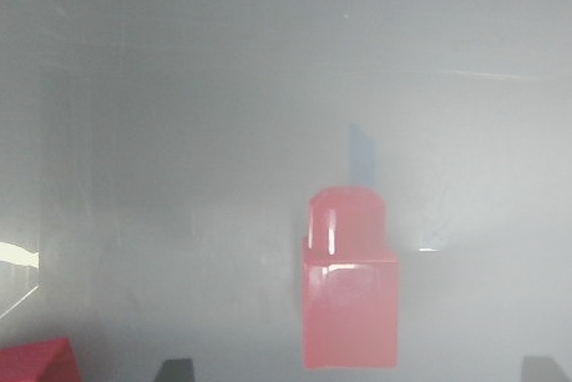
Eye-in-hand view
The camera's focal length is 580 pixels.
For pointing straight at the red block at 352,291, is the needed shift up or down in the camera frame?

up

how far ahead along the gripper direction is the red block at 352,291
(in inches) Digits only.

1.1

